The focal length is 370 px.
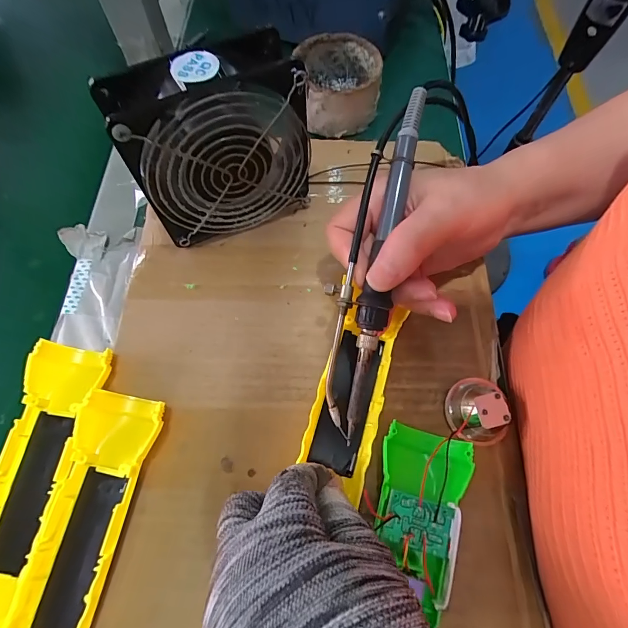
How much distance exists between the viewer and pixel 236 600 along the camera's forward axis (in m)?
0.134

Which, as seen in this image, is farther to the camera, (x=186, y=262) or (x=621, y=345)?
(x=186, y=262)

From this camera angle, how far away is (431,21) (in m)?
0.441

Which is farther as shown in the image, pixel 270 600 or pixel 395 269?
pixel 395 269

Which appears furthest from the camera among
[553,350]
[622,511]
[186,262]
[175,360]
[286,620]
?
[186,262]

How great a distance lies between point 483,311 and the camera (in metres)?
0.289

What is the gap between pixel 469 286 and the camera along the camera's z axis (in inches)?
11.70

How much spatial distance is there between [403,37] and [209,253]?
0.332 m

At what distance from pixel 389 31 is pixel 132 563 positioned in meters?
0.504

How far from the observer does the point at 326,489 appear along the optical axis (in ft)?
0.685

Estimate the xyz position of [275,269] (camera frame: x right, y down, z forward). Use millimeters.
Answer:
(-31, -36, 303)

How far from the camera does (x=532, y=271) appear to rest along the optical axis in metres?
0.562

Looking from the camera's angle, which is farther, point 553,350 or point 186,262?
point 186,262

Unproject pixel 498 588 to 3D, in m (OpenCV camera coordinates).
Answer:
(0.107, 0.159, 0.217)

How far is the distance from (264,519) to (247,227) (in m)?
0.225

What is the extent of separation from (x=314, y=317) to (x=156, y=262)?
14.0cm

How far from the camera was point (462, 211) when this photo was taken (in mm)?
209

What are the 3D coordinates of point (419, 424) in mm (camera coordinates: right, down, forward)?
(72, 75, 255)

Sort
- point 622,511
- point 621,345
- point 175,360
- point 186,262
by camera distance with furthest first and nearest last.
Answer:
point 186,262 → point 175,360 → point 621,345 → point 622,511

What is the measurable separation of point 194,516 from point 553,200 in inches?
12.66

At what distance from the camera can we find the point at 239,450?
247mm

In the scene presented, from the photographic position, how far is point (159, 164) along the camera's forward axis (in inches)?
9.17

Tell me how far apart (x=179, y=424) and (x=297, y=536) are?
13.8 centimetres
